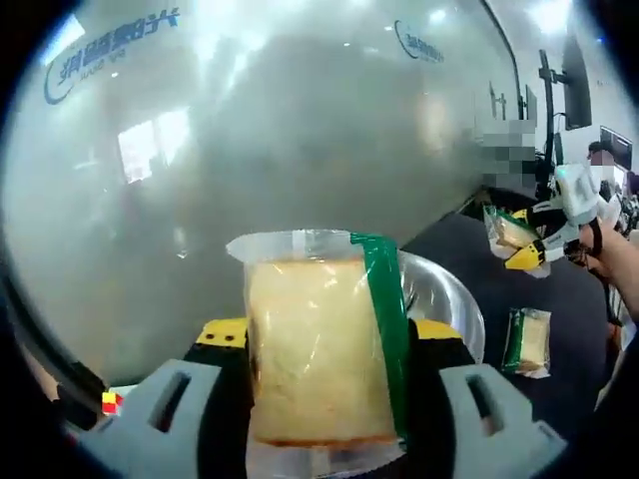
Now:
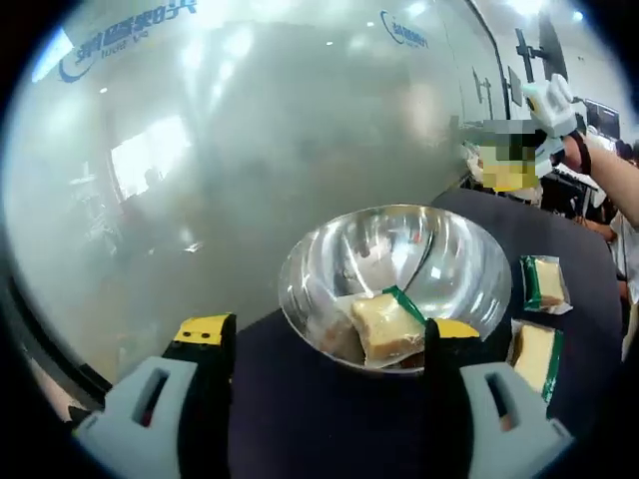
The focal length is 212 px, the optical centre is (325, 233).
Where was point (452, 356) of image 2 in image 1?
on the gripper
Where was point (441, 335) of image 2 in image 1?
on the gripper
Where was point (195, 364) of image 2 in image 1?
on the gripper
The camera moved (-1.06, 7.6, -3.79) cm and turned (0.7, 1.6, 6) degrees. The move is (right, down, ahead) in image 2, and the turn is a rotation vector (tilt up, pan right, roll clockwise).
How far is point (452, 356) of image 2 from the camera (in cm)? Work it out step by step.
In image 1: it moves with the camera, so can't triangulate
Depth by eye ≈ 6.3 cm
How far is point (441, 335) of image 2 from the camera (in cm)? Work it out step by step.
In image 1: it moves with the camera, so can't triangulate
Depth by eye ≈ 8.0 cm
